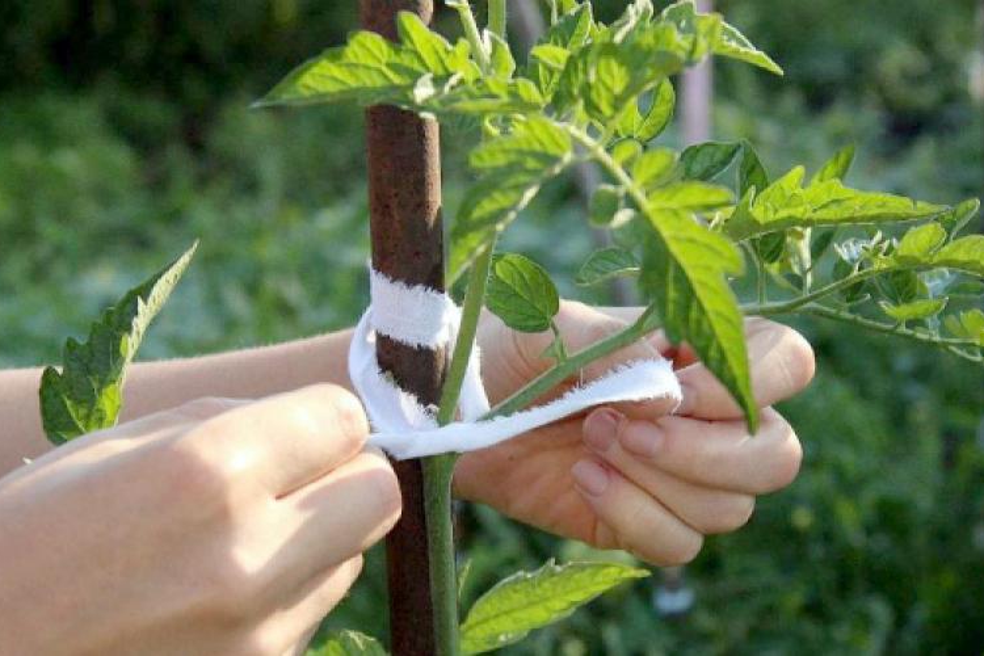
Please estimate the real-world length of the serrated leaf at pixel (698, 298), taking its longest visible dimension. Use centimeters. 7.8 centimeters
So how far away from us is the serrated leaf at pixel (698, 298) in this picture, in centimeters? 84.7 centimeters
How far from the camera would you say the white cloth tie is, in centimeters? 99.7 centimeters
